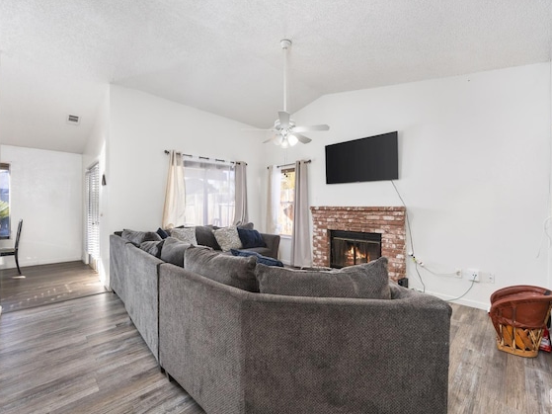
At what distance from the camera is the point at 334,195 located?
15.5 ft

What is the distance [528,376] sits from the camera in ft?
6.44

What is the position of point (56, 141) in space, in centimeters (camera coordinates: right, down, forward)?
(-432, -128, 519)

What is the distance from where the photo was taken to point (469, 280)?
3.32 meters

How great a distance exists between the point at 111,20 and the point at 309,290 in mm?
3235

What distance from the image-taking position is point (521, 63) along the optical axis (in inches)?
116

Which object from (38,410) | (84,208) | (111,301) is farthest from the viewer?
(84,208)

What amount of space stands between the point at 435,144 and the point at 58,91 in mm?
5399

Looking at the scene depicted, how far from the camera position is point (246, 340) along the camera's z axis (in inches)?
49.6

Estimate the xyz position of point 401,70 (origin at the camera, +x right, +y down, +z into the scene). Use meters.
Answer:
(1.63, -1.77, 3.48)

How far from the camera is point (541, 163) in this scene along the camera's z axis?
2.89m

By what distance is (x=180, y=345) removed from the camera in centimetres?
171

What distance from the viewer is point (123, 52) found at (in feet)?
10.4

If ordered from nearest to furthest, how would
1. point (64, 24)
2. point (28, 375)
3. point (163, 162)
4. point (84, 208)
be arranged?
point (28, 375), point (64, 24), point (163, 162), point (84, 208)

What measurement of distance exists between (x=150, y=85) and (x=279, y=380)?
4.24m

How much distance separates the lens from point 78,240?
5.82 metres

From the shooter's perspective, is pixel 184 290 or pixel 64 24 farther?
pixel 64 24

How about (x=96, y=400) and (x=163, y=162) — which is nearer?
(x=96, y=400)

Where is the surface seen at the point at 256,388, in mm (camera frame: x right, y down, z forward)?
(-95, 860, 1266)

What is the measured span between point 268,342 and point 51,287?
167 inches

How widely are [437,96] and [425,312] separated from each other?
132 inches

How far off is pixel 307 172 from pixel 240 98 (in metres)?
1.81

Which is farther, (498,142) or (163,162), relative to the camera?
(163,162)
